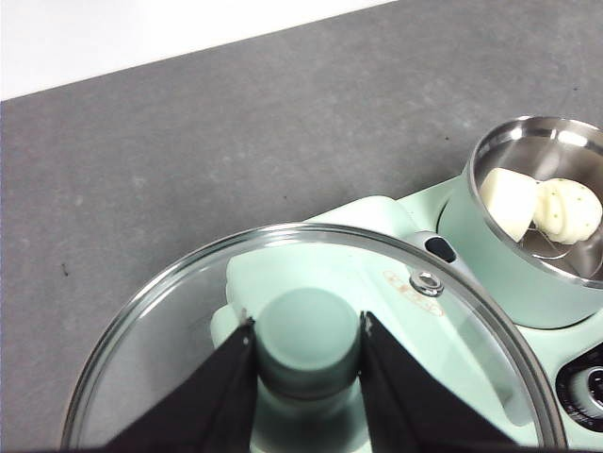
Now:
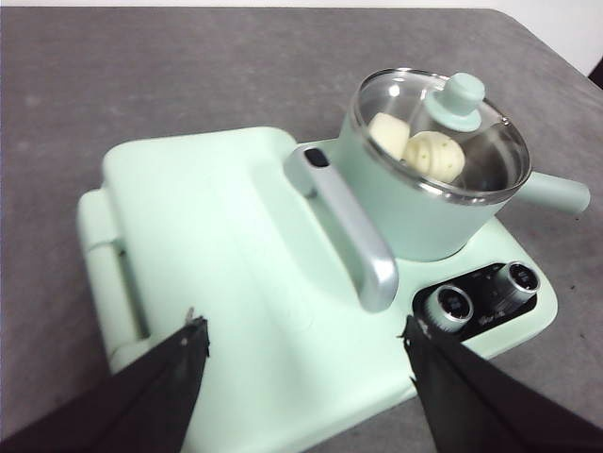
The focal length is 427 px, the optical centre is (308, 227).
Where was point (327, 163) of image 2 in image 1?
[454, 257]
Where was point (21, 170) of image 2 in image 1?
[145, 260]
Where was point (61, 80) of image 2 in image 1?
[161, 152]
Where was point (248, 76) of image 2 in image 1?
[333, 108]
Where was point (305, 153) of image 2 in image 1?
[428, 243]
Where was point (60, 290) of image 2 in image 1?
hidden
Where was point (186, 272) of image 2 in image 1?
hidden
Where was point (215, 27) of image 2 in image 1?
[291, 55]
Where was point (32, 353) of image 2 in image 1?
out of view
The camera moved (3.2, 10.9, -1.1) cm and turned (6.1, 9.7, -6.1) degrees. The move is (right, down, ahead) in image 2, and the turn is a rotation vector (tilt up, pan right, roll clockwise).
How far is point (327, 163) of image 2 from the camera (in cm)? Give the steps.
Same point in image 1: (454, 257)
Lens distortion: small
With the camera's turn undone = (454, 257) rotated by (-6.1, -9.7, 6.1) degrees = (372, 312)
Parallax in y = 312 - 163 = 149 px
Pixels from centre = 312 - 227 = 85 px
Depth = (focal length * move down - pixels from centre * move ahead) / parallax = (427 * 10.9 - 85 * (-1.1)) / 149 = (4654.3 - (-93.5)) / 149 = 4747.8 / 149 = 31.9 cm
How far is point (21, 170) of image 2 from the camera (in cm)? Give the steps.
Same point in image 1: (145, 260)
Lens distortion: small
With the camera's turn undone = (145, 260) rotated by (-6.1, -9.7, 6.1) degrees = (47, 288)
Parallax in y = 288 - 170 = 118 px
Pixels from centre = 288 - 227 = 61 px
Depth = (focal length * move down - pixels from centre * move ahead) / parallax = (427 * 10.9 - 61 * (-1.1)) / 118 = (4654.3 - (-67.1)) / 118 = 4721.4 / 118 = 40.0 cm
